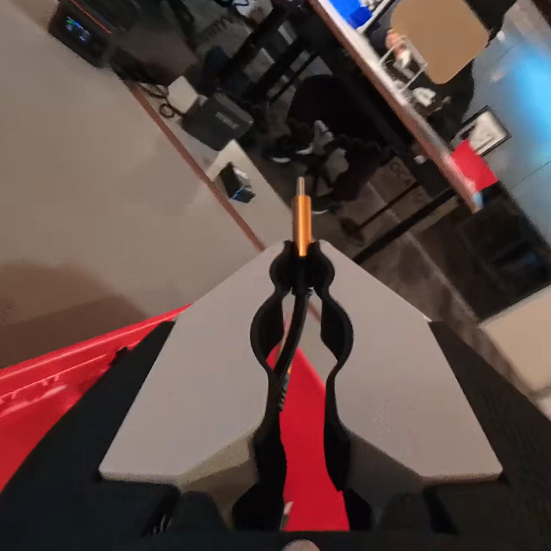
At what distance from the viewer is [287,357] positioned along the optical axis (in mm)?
134

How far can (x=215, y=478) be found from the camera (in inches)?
2.64

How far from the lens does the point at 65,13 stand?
558mm

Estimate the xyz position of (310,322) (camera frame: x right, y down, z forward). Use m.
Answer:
(0.058, 0.072, 0.614)

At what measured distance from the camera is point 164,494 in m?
0.063

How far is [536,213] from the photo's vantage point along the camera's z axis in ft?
11.414

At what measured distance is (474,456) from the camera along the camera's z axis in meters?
0.064

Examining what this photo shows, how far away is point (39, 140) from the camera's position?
1.498 feet

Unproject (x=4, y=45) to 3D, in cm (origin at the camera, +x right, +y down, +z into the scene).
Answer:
(-30.6, -26.3, 50.1)

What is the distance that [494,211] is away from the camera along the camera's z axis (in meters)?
3.636

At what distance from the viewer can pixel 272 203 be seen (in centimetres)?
75.0
